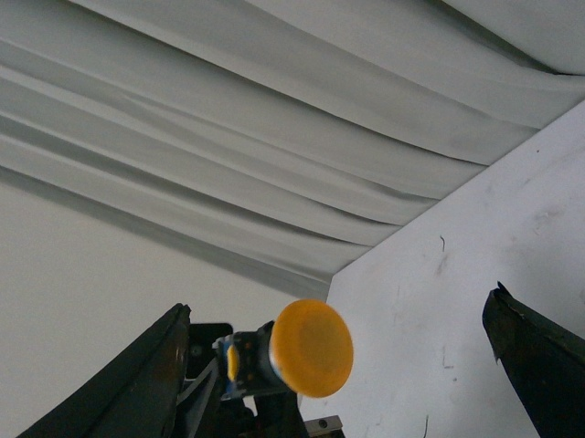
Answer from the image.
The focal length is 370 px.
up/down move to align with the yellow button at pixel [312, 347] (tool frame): down by 5 cm
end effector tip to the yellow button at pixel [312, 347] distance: 5 cm
